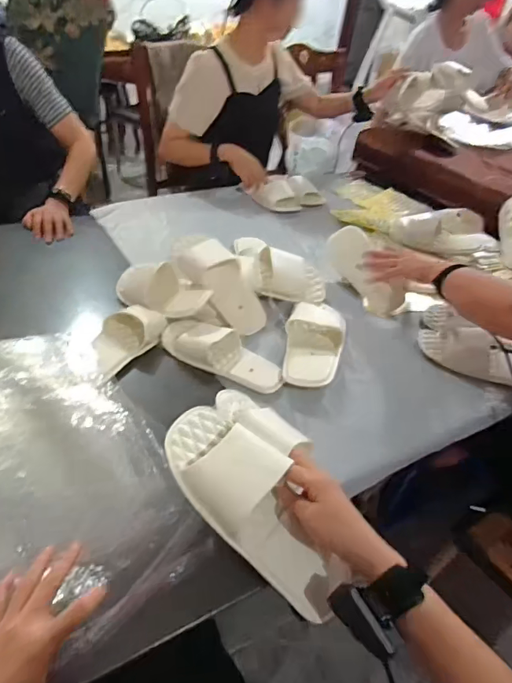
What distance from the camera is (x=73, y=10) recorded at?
1.807 m

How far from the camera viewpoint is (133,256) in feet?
3.156

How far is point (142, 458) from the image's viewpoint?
1.926 feet

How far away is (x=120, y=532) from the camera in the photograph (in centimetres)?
51.2

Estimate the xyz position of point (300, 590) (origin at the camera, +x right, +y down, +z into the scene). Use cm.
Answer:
(4.8, 27.6, 48.2)

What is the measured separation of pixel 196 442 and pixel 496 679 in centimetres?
35.9

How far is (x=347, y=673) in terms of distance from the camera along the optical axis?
90.6 centimetres

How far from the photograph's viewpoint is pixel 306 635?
0.941 metres

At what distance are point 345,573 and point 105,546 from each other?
0.280 meters

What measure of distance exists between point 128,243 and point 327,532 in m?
0.780

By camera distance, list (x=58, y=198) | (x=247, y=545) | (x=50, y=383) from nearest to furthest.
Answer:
(x=247, y=545)
(x=50, y=383)
(x=58, y=198)

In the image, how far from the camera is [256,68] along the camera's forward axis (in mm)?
1204

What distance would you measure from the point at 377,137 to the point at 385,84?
0.355m

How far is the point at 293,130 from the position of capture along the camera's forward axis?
1.710 metres

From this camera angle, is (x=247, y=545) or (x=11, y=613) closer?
(x=11, y=613)

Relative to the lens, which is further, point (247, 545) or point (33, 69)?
point (33, 69)

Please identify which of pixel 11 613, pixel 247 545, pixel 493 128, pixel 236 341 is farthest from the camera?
pixel 493 128

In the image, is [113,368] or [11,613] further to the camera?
[113,368]

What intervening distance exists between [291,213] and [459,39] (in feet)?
3.594

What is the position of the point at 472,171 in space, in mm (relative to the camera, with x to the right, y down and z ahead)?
(578, -455, 1246)

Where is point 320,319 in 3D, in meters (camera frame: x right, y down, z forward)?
(0.120, -0.040, 0.849)

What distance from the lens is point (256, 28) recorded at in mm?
1134

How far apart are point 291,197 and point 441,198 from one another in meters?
0.465
